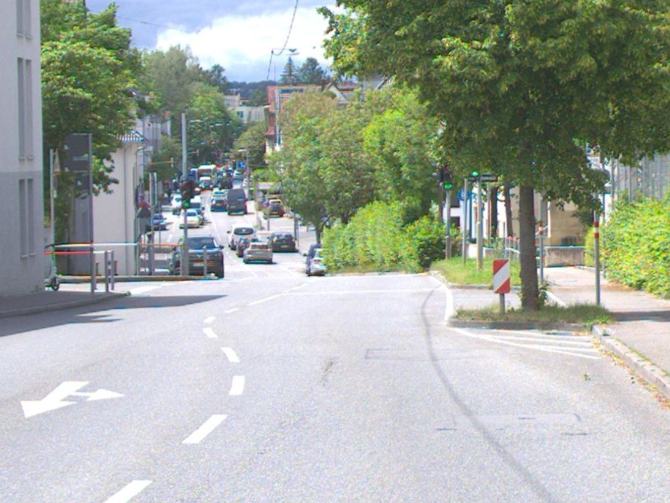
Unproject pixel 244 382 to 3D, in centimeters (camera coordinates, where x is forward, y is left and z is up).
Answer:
(2725, 90, -128)

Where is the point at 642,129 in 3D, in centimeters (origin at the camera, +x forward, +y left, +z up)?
(4238, -476, 187)

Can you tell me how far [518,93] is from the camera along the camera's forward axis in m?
40.4

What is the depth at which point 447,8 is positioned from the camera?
41000 millimetres

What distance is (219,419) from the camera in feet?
72.1

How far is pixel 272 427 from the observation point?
21289mm

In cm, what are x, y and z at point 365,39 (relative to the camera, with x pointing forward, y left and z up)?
(4202, -46, 322)

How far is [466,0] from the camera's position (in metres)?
41.1

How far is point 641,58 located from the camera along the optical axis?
4053 centimetres

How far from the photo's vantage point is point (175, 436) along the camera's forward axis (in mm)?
20507

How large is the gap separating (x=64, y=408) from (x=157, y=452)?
175 inches

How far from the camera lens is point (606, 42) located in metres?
39.7

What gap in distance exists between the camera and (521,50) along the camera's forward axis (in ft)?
131
